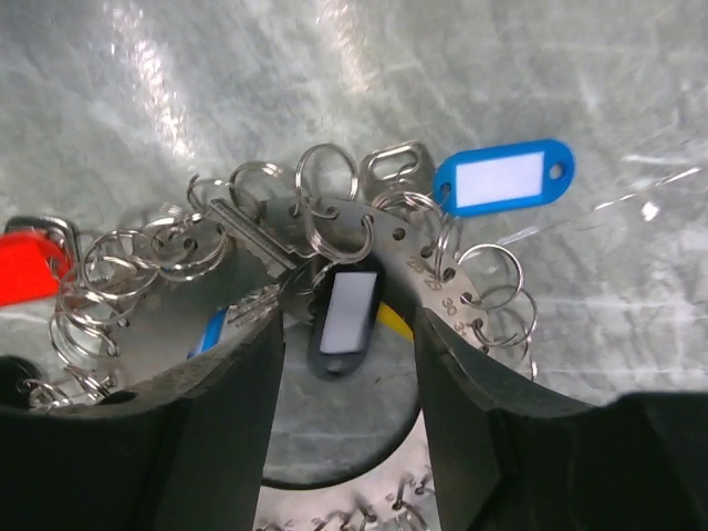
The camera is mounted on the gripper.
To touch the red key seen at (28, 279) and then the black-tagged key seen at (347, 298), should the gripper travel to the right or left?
Right.
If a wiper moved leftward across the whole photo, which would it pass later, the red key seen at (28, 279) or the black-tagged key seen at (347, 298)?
The red key.
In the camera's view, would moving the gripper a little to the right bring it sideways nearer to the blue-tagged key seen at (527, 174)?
Yes.
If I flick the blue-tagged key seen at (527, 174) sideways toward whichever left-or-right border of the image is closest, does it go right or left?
Right.
